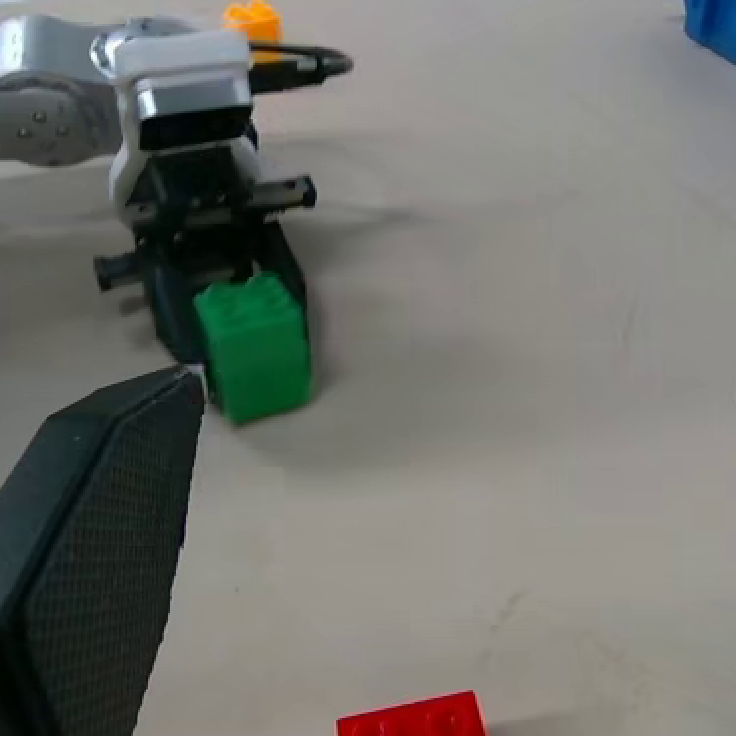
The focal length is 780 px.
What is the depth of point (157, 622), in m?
0.082
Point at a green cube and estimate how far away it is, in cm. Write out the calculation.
Pixel: (254, 319)
Edge pixels: (243, 284), (269, 414)
Size in the image = sqrt((269 - 243)**2 + (414 - 284)**2) = 133 px
True size ~ 5.1 cm
Distance from the camera = focal length * true size / size in the image = 780 * 5.1 / 133 = 29.9 cm
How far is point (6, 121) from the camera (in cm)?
33.5
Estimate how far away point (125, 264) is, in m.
0.333
